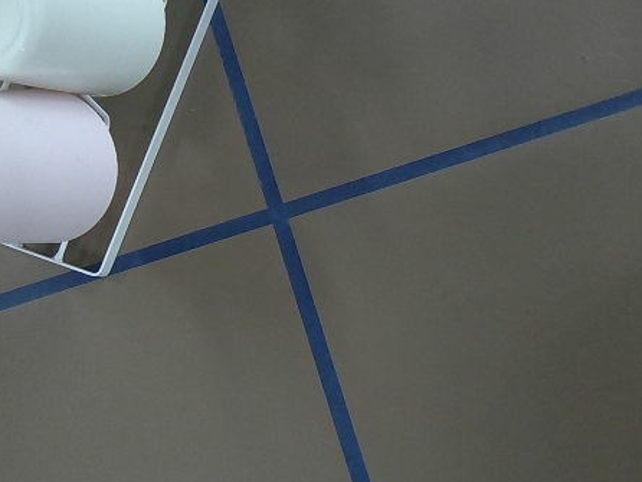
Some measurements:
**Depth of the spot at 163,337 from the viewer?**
40.1 cm

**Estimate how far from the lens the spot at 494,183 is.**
40.2 cm

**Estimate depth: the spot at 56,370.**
40.2 cm

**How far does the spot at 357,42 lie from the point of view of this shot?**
41.4 cm

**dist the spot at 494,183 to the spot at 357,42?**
12.1 cm

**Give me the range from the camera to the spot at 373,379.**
39.4 cm

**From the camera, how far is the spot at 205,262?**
40.5 cm

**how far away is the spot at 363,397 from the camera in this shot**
39.3 cm

